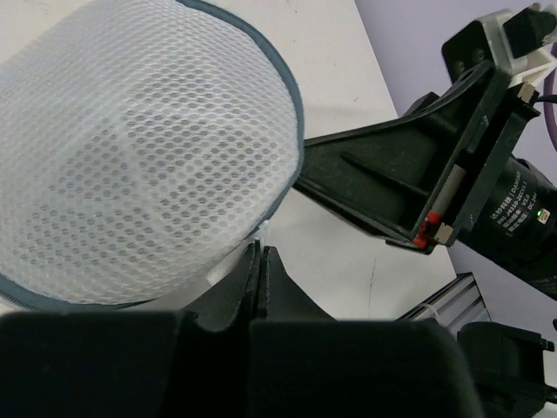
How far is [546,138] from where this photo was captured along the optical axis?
0.517 m

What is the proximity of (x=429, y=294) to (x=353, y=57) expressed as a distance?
1.374 feet

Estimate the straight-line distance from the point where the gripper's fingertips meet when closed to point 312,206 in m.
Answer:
0.274

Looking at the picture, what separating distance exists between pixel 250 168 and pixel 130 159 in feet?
0.151

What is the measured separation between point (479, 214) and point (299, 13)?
483 mm

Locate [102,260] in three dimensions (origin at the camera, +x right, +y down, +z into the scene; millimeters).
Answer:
(-64, 18, 124)

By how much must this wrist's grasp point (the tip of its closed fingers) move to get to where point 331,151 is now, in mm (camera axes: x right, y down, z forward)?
(33, -48, 23)

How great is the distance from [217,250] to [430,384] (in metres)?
0.113

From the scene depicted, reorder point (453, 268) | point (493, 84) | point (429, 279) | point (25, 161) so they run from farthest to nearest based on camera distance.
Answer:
point (453, 268), point (429, 279), point (493, 84), point (25, 161)

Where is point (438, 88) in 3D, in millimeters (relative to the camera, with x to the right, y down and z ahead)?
(296, -226, 622)

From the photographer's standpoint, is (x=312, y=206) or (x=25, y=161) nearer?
(x=25, y=161)

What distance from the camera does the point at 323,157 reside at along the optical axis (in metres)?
0.172

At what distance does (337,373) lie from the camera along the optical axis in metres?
0.030

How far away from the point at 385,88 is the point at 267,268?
2.046 feet

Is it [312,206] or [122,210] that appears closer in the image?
[122,210]

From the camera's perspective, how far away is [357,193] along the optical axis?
17.3 cm

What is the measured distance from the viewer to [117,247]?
125 millimetres

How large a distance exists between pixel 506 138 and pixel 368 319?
1.007ft

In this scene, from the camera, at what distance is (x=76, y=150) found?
125mm

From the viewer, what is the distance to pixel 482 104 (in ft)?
0.545

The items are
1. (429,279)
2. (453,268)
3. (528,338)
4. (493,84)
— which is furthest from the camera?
(453,268)

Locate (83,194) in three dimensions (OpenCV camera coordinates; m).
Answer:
(-0.071, -0.006, 0.124)

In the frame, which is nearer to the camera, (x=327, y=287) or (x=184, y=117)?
(x=184, y=117)

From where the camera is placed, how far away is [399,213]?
0.173m

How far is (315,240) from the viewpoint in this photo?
40.4cm

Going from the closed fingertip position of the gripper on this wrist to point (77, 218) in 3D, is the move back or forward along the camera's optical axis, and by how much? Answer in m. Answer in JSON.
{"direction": "back", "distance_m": 0.026}

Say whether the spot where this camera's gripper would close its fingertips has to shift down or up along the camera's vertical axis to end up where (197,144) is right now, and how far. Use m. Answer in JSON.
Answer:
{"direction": "up", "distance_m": 0.044}
